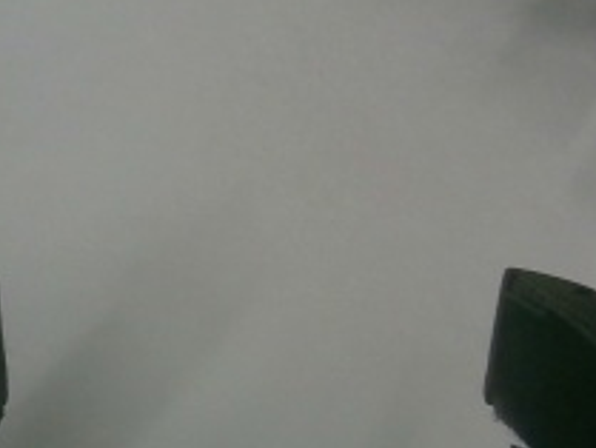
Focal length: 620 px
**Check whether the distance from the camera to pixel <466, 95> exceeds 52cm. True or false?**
False

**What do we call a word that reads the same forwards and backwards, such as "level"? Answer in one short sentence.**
It is called a palindrome.

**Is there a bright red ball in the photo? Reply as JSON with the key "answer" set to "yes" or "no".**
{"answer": "no"}

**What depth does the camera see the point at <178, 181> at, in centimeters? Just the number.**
17.6

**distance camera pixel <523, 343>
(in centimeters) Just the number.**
9.3

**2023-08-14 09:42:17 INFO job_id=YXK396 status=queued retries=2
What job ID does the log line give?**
The job ID in the log line is YXK396.

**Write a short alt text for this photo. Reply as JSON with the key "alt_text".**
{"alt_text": "Dark gripper fingertips at the edges of a plain grey view with soft shadows"}

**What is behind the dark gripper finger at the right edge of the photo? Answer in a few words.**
A plain pale grey surface

